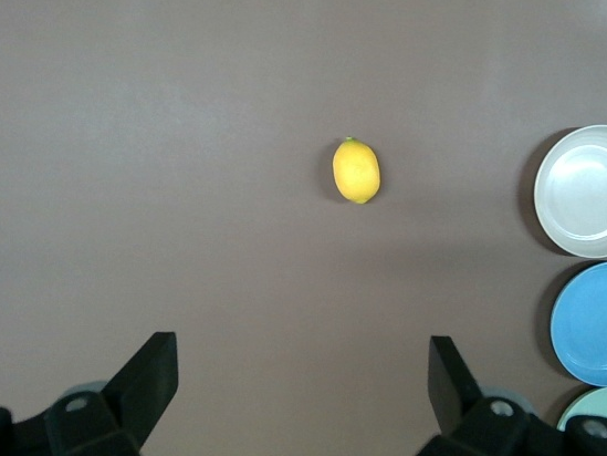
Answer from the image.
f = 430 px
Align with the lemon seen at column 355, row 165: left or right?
Right.
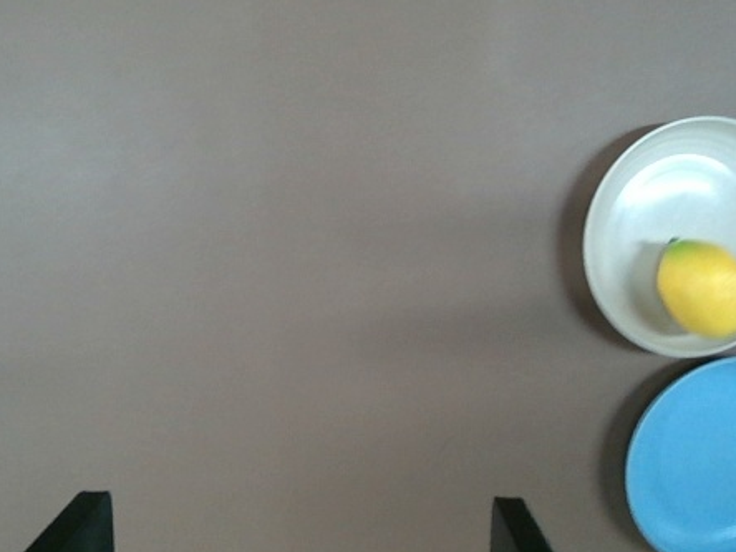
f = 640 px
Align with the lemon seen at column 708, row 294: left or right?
Right.
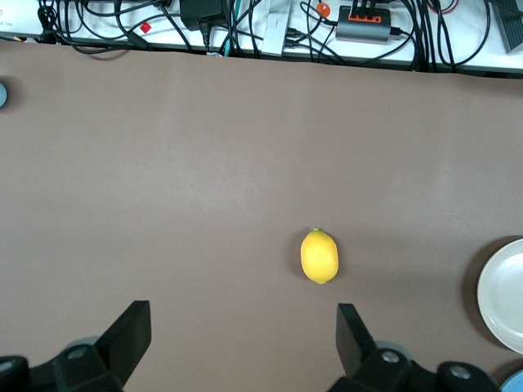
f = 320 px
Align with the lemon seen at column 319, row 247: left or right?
Right.
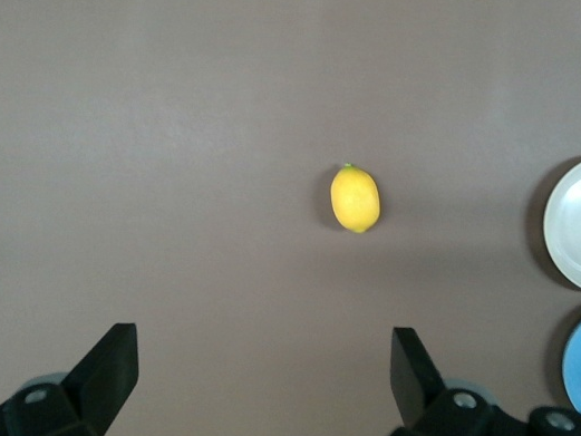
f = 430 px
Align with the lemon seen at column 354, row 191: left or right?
Right.
